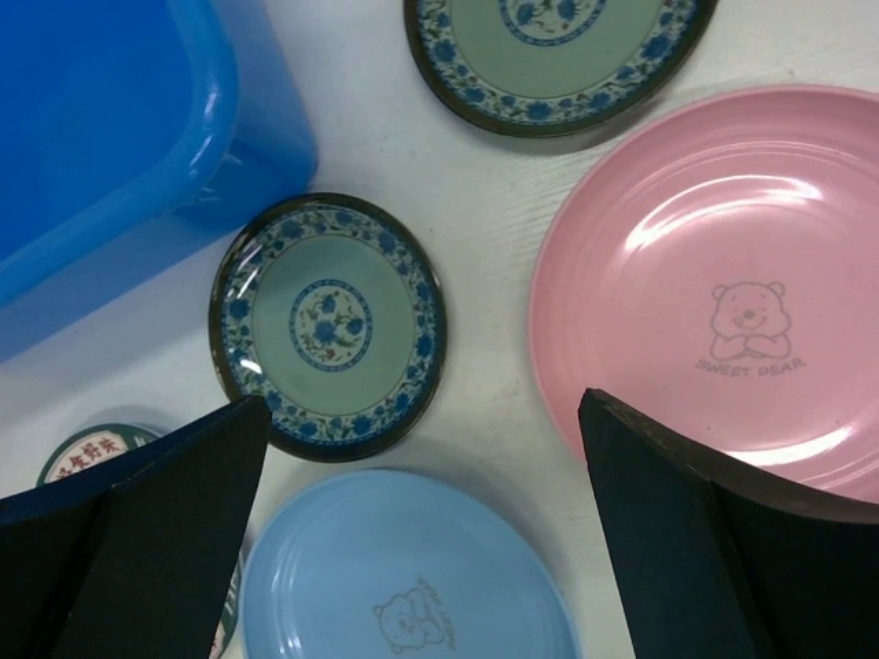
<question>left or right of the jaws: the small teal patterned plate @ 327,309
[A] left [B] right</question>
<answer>A</answer>
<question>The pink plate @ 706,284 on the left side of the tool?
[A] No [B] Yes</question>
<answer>A</answer>
